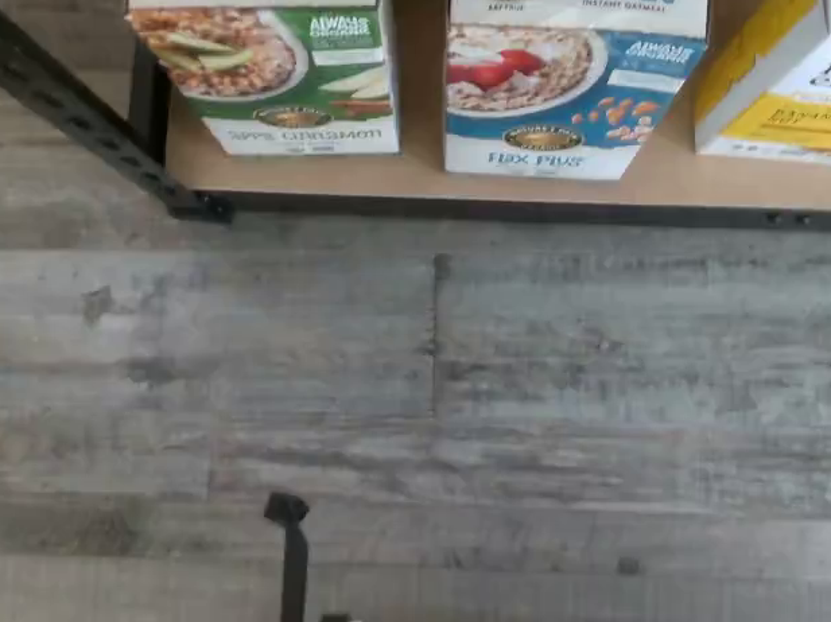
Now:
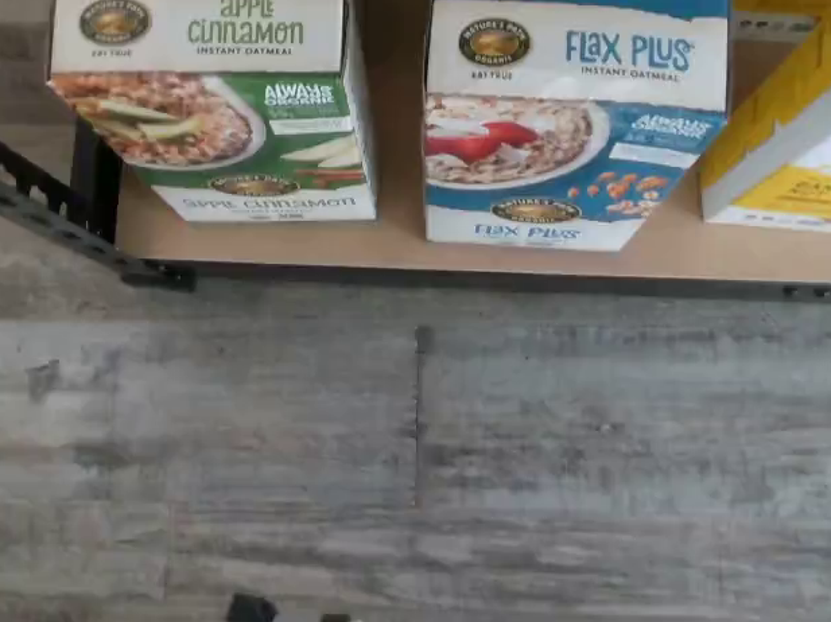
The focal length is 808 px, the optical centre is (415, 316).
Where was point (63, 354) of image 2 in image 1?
[115, 281]
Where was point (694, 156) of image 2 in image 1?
[680, 81]
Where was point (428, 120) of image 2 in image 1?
[451, 49]
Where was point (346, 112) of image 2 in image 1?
[379, 43]
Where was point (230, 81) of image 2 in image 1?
[282, 14]
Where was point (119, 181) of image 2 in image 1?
[167, 118]
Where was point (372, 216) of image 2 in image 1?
[395, 149]
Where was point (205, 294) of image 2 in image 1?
[243, 226]
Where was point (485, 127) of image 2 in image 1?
[500, 54]
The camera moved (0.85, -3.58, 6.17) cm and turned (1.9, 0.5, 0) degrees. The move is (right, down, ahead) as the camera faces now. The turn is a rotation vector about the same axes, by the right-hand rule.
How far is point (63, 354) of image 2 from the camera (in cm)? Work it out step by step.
Match in image 1: (115, 281)
Lens distortion: small
Without the rotation = (115, 281) rotated by (-1.9, -0.5, 0) degrees = (107, 308)
Shift in y = 308 - 354 = -46 px
Pixels from centre = 308 - 316 = -8 px
Depth = (focal length × move down - pixels from centre × move ahead) / shift = (808 × (-3.58) - (-8) × 6.17) / (-46) = (-2892.64 - (-49.36)) / (-46) = -2843.28 / (-46) = 61.8 cm
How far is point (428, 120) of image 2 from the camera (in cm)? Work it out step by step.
Match in image 1: (451, 49)
Lens distortion: small
Without the rotation = (451, 49) rotated by (-1.9, -0.5, 0) degrees = (444, 78)
Shift in y = 78 - 120 = -42 px
Pixels from centre = 78 - 316 = -238 px
Depth = (focal length × move down - pixels from centre × move ahead) / shift = (808 × (-3.58) - (-238) × 6.17) / (-42) = (-2892.64 - (-1468.46)) / (-42) = -1424.18 / (-42) = 33.9 cm
